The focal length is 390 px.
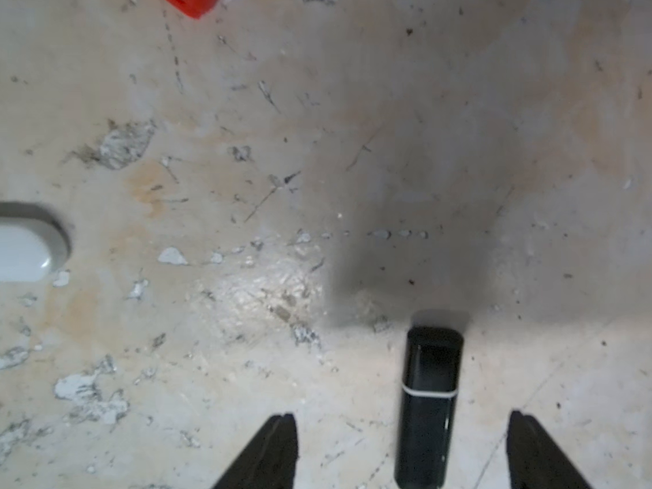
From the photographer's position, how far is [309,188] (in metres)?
0.108

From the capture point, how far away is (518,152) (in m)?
0.096

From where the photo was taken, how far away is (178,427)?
0.144 meters

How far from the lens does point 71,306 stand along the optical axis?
0.431 feet

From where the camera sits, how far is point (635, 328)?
4.26 inches

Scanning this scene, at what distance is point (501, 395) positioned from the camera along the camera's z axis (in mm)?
123

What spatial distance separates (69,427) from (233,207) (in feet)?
0.318

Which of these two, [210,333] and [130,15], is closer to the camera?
[130,15]

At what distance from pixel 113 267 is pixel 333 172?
0.070 m

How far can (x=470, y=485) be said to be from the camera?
0.451 ft

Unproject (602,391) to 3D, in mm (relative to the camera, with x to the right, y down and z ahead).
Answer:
(90, 45, 118)

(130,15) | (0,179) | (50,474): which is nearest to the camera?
(130,15)

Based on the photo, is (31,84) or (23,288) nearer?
(31,84)

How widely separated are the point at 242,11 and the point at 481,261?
87 mm

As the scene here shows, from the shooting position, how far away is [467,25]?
87 millimetres

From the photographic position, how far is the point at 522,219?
102 mm

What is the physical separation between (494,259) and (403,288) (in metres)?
0.028

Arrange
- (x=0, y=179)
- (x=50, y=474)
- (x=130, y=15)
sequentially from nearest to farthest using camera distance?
(x=130, y=15) → (x=0, y=179) → (x=50, y=474)

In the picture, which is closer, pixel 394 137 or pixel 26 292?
pixel 394 137

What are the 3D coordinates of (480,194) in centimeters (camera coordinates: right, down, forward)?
(4.3, -1.3, 10.1)

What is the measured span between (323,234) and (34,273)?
0.080 meters

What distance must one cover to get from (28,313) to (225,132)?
0.083 m

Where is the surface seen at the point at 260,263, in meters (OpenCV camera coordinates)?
(-0.018, 0.005, 0.118)
